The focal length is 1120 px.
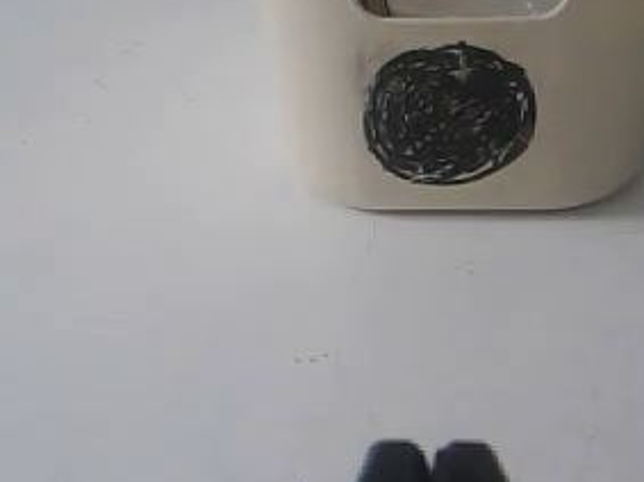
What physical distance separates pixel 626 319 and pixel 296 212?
0.492ft

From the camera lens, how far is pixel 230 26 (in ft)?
2.094

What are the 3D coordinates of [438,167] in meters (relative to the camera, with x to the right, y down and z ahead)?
(0.046, -0.030, 0.445)

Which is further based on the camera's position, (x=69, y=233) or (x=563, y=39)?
(x=69, y=233)

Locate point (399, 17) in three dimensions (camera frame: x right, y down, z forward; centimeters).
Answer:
(2.9, -8.3, 41.2)

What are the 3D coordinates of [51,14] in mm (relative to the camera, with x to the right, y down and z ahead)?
(-158, -133, 674)

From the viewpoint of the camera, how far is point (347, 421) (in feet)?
1.221

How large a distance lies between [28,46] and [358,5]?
29.3 cm

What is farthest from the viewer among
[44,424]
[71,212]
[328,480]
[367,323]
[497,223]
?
[71,212]

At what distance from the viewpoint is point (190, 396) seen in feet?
1.281

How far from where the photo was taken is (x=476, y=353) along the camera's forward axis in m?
0.395

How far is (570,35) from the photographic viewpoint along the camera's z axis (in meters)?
0.402

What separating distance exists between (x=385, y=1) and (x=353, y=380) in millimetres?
143

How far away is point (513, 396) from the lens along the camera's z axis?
37.5 centimetres

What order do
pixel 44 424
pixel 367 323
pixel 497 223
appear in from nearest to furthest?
pixel 44 424 → pixel 367 323 → pixel 497 223

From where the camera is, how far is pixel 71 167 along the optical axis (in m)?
0.528

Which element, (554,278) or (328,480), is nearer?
(328,480)

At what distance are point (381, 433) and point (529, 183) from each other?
13.4cm

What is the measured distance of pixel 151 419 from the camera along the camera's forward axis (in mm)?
383

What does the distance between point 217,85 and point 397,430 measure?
271 millimetres

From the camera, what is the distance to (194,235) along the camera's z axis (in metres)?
0.472

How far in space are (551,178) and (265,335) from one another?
0.132 metres

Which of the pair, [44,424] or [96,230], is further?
[96,230]
